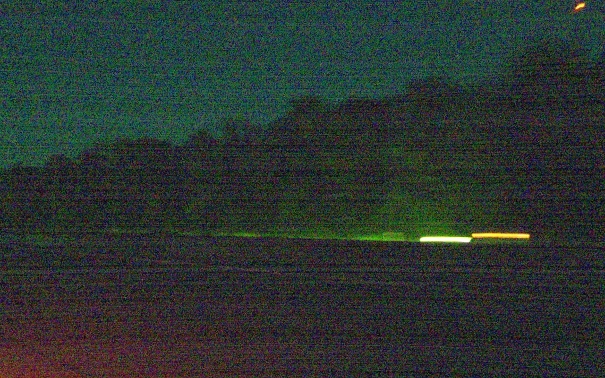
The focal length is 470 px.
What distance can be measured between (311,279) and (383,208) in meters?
26.6

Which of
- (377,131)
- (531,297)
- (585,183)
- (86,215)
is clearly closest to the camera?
(531,297)

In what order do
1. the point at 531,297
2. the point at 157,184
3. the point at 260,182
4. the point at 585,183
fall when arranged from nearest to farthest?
the point at 531,297
the point at 585,183
the point at 260,182
the point at 157,184

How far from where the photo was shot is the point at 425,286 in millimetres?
9393

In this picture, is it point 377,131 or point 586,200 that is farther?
point 377,131

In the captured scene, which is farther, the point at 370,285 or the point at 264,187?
the point at 264,187

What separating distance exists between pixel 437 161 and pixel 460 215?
409 cm

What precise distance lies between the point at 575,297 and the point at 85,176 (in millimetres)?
83735

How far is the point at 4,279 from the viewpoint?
11850 millimetres

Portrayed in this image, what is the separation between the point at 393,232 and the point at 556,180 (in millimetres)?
12111

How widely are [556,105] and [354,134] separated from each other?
14.9 m

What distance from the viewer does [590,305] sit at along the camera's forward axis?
7213 mm

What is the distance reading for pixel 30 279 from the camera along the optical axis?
11.8 meters

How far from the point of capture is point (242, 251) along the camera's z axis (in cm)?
1623

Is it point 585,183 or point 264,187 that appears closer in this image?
point 585,183

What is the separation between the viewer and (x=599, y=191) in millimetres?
27403

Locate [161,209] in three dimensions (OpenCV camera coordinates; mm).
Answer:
(-17653, 2502, 59170)

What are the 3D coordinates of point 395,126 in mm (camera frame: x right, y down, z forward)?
(7154, -4703, 36659)

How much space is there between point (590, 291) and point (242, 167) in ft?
140

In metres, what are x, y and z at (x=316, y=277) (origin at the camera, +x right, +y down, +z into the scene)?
(0.34, 2.03, 11.01)

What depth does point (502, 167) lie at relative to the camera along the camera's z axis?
110 ft

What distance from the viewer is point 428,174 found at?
1352 inches

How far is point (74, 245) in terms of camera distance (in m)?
24.8
